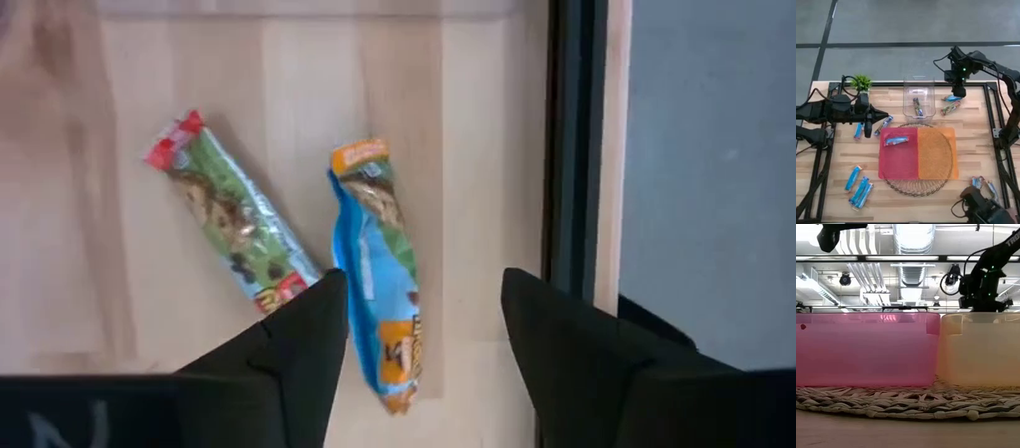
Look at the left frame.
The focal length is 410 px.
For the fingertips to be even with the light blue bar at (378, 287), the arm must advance 0.073m.
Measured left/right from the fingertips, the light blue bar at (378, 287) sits 0.019m left.
